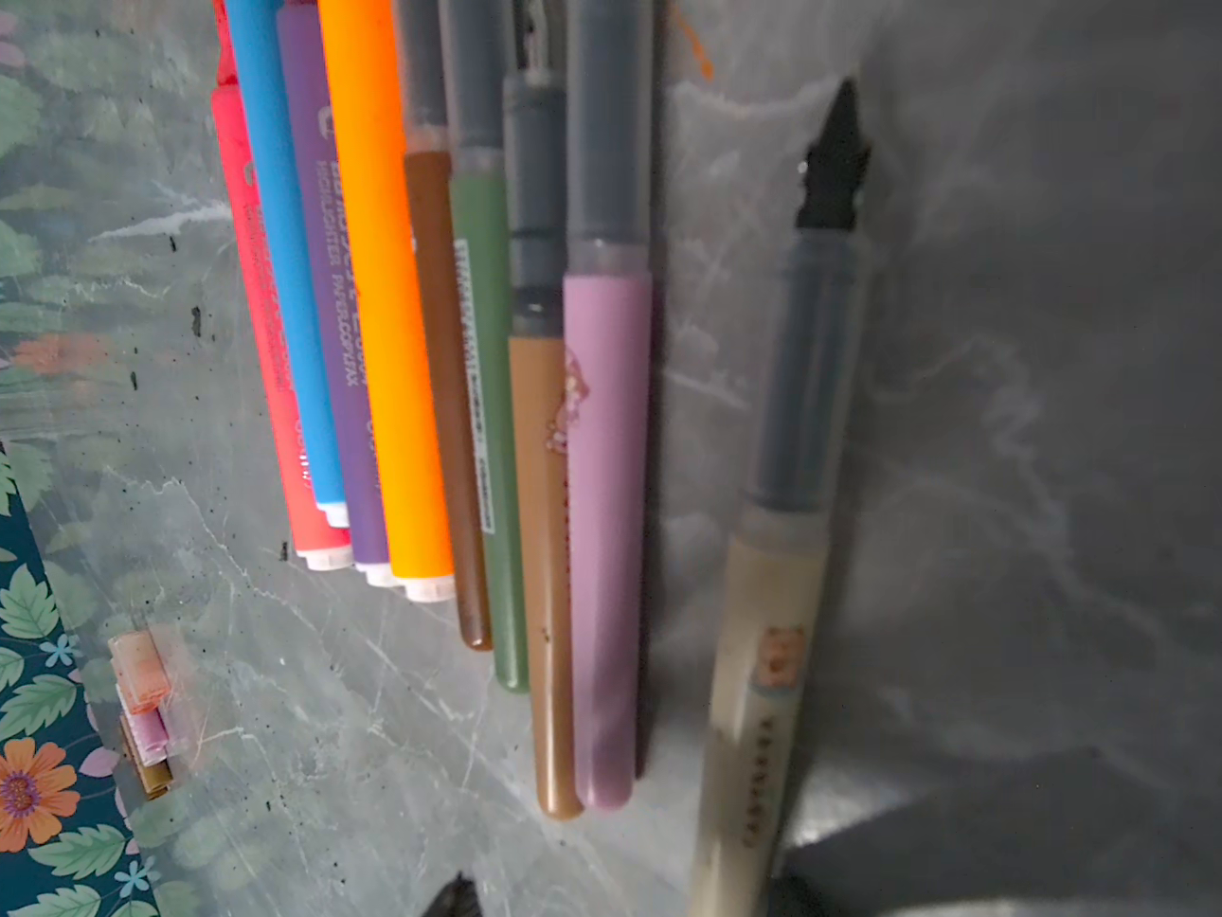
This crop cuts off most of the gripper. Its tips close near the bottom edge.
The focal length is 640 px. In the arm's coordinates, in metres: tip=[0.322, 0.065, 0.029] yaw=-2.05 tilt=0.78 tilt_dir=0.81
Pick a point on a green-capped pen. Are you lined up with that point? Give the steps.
Green-capped pen: pixel (485, 239)
Spot straight below the gripper: (689, 845)
Gap right in the picture ≈ -0.031 m
Gap up in the picture ≈ 0.090 m
Picture right, in the arm's axes = (cos(yaw), sin(yaw)) = (cos(-2.05), sin(-2.05)) = (-0.461, -0.887)
Picture up, in the arm's axes = (-sin(yaw), cos(yaw)) = (0.887, -0.461)
Move = gap right × picture right + gap up × picture up = -0.031 × (-0.461, -0.887) + 0.090 × (0.887, -0.461) = (0.094, -0.014) m
Goal = tip + move = (0.322, 0.065) + (0.094, -0.014) = (0.416, 0.051) m
Distance to move = √(0.094² + (-0.014)²) = 0.095 m
Lined up (within 0.02 m)? 0.095 ≥ 0.02, so no
